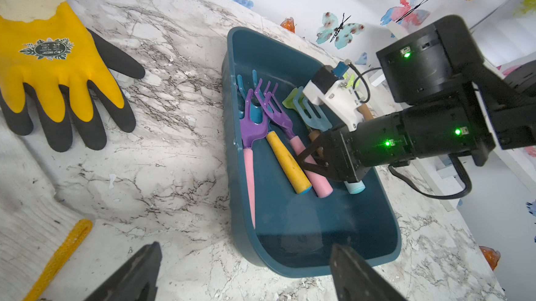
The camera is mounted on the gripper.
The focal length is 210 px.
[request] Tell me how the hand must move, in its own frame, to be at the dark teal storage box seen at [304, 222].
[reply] right: 86 mm, down: 151 mm, forward: 151 mm
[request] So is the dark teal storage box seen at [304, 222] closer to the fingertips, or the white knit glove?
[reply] the white knit glove
